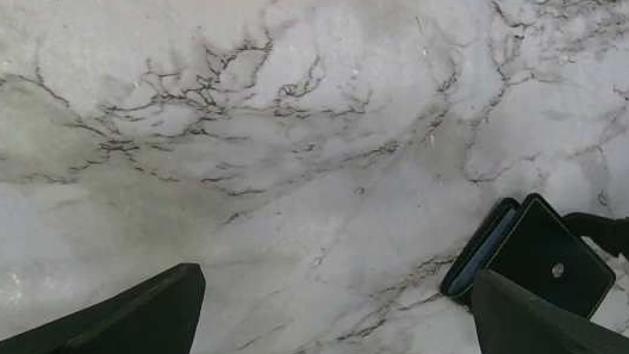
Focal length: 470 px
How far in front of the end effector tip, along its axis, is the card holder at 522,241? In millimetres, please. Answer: 88
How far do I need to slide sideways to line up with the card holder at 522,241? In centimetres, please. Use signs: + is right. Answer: 10.8
